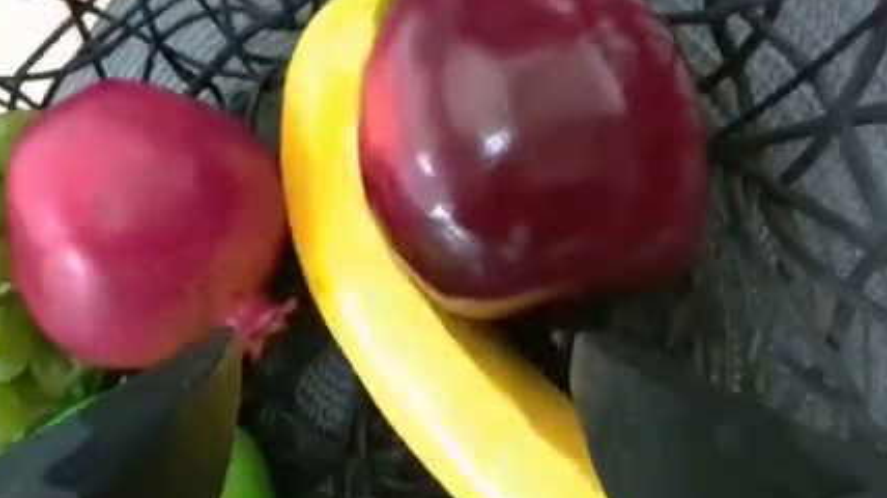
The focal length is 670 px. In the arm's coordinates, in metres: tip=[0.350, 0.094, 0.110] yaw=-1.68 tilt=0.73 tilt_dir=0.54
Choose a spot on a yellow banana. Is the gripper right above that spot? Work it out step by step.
Yellow banana: at (477, 411)
Spot straight below the gripper: (499, 366)
Error right in the picture ≈ -0.004 m
Error up in the picture ≈ -0.009 m
Picture right, in the arm's axes = (cos(yaw), sin(yaw)) = (cos(-1.68), sin(-1.68)) = (-0.109, -0.994)
Picture up, in the arm's axes = (-sin(yaw), cos(yaw)) = (0.994, -0.109)
Move = error right · picture right + error up · picture up = -0.004 · (-0.109, -0.994) + (-0.009) · (0.994, -0.109) = (-0.009, 0.005) m
Target = tip + move = (0.350, 0.094) + (-0.009, 0.005) = (0.341, 0.099) m
Distance to move = √((-0.009)² + 0.005²) = 0.010 m
Lined up (within 0.02 m)? 0.010 < 0.02, so yes
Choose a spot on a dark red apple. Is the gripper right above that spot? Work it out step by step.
Dark red apple: at (533, 140)
Spot straight below the gripper: (499, 366)
Error right in the picture ≈ 0.019 m
Error up in the picture ≈ 0.039 m
Picture right, in the arm's axes = (cos(yaw), sin(yaw)) = (cos(-1.68), sin(-1.68)) = (-0.109, -0.994)
Picture up, in the arm's axes = (-sin(yaw), cos(yaw)) = (0.994, -0.109)
Move = error right · picture right + error up · picture up = 0.019 · (-0.109, -0.994) + 0.039 · (0.994, -0.109) = (0.037, -0.023) m
Target = tip + move = (0.350, 0.094) + (0.037, -0.023) = (0.387, 0.071) m
Distance to move = √(0.037² + (-0.023)²) = 0.044 m
Lined up (within 0.02 m)? 0.044 ≥ 0.02, so no
